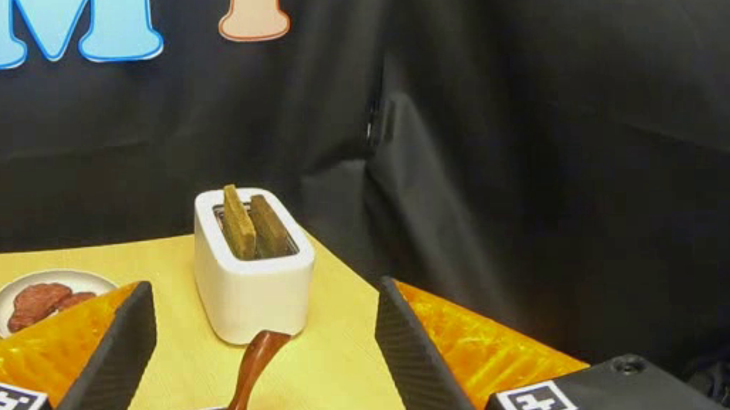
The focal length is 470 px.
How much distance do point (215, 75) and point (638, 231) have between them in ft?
2.905

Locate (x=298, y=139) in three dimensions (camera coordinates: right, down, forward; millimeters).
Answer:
(-151, -170, 1032)

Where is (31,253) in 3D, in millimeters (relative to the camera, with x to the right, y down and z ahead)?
(-542, 129, 621)

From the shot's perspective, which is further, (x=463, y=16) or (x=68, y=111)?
(x=463, y=16)

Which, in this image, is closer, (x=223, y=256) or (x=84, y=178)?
(x=223, y=256)

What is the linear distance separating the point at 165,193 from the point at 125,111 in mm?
210

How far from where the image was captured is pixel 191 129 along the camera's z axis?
32.43 inches

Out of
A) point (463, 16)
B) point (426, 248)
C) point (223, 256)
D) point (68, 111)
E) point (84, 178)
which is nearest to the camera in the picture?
point (223, 256)

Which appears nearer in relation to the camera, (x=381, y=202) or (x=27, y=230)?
(x=27, y=230)

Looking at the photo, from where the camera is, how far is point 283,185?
1.062 meters

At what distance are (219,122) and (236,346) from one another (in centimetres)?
52.2

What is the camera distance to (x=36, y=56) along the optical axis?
0.555 metres

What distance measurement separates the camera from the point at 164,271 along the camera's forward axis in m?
0.676

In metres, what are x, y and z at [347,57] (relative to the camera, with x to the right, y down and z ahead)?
(-0.035, -0.380, 0.994)

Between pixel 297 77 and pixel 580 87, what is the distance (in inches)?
23.73

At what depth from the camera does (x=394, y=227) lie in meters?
1.076

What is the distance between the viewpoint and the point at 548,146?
835 mm

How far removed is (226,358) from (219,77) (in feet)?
1.951

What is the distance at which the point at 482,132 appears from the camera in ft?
3.082

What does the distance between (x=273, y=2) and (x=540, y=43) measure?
0.555 metres

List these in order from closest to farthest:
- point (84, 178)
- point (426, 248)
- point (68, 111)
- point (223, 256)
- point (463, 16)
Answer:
point (223, 256) → point (68, 111) → point (84, 178) → point (463, 16) → point (426, 248)

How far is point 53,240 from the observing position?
70.7 centimetres

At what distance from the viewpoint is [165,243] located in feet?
2.454
